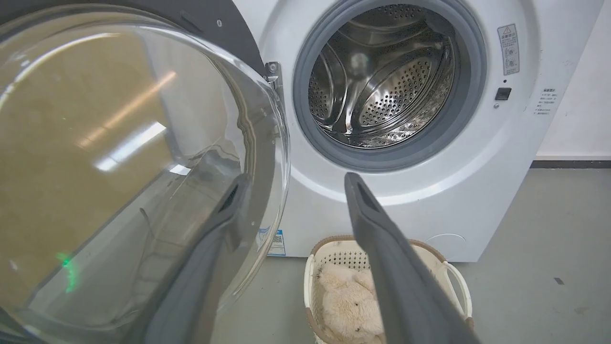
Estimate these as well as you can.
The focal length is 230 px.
**Q: distance between the spot at <470, 248> and the spot at <501, 306>? (in inches)**
5.9

**How far away from the viewer does the spot at <501, 306> sit? (in inches)**
21.6

**Compare the spot at <487, 286> with the spot at <382, 164>: which one is closer to the camera?**
spot at <382, 164>

